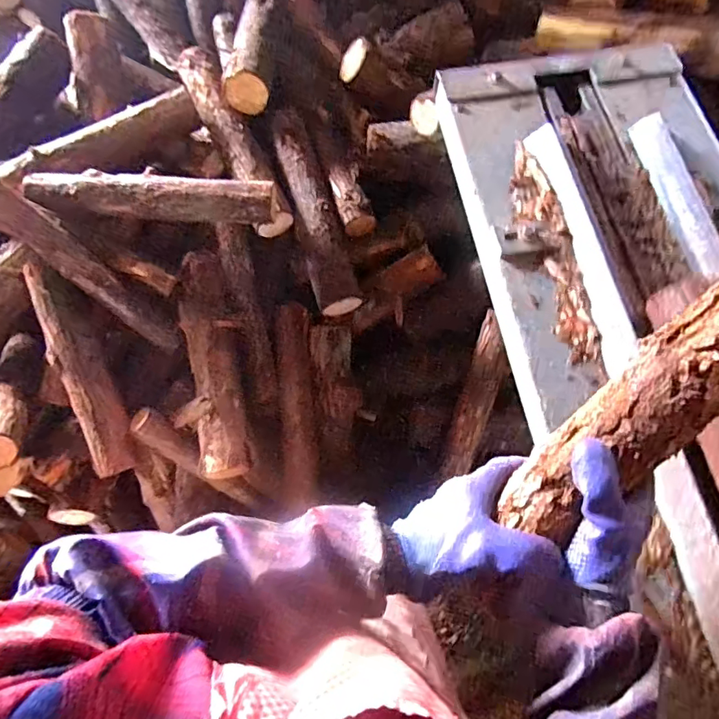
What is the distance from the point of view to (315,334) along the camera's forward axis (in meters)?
1.150

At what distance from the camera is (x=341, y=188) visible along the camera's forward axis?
1.183 meters

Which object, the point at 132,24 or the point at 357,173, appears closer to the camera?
the point at 357,173

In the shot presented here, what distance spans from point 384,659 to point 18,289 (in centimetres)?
121.5

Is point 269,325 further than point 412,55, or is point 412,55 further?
point 412,55

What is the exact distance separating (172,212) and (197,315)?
222 millimetres

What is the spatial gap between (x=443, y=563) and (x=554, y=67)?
73.5cm

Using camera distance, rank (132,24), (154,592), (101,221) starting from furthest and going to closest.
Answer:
(132,24), (101,221), (154,592)

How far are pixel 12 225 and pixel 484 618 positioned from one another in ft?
3.519

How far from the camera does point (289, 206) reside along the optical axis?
120.1cm

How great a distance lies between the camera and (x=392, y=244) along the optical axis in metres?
1.219

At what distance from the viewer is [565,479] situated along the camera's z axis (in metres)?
0.379

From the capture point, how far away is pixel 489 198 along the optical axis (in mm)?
650

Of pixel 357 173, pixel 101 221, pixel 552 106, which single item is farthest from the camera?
pixel 357 173

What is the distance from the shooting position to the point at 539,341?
0.573m

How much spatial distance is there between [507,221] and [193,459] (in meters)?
0.791

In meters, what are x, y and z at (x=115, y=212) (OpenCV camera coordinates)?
(-0.509, -0.307, 1.058)

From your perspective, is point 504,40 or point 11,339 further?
point 504,40

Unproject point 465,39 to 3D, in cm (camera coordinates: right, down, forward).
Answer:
(31.4, -94.7, 150.3)

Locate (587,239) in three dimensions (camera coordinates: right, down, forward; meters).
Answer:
(0.271, -0.143, 0.604)

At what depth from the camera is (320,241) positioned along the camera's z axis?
1151 millimetres

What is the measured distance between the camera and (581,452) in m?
0.371

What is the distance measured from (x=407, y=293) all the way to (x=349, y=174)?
31.2 cm
